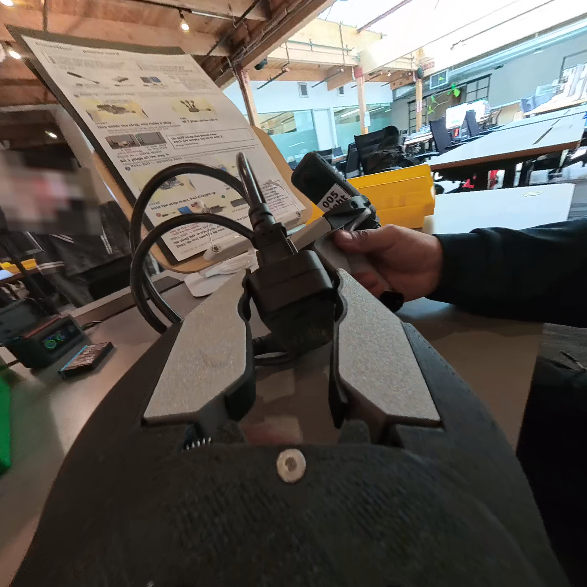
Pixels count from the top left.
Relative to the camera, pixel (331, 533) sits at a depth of 4 centimeters.
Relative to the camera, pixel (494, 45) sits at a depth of 491 centimeters.
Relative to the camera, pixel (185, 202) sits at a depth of 40 centimeters.
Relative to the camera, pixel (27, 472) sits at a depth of 21 centimeters.
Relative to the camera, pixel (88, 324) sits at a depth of 47 centimeters.
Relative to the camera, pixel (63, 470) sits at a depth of 5 centimeters.
